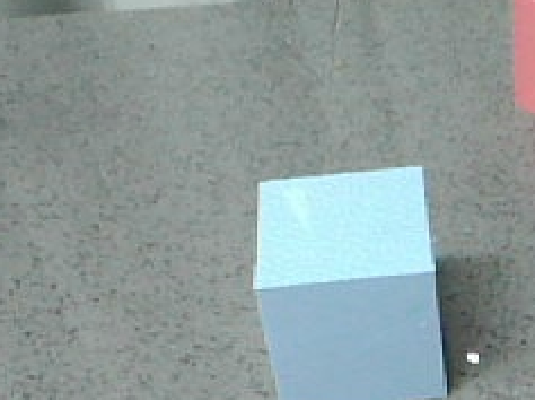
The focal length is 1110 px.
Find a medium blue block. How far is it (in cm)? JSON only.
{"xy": [344, 281], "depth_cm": 36.2}
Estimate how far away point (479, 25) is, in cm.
59.7
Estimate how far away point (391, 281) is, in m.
0.364
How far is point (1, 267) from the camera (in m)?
0.475
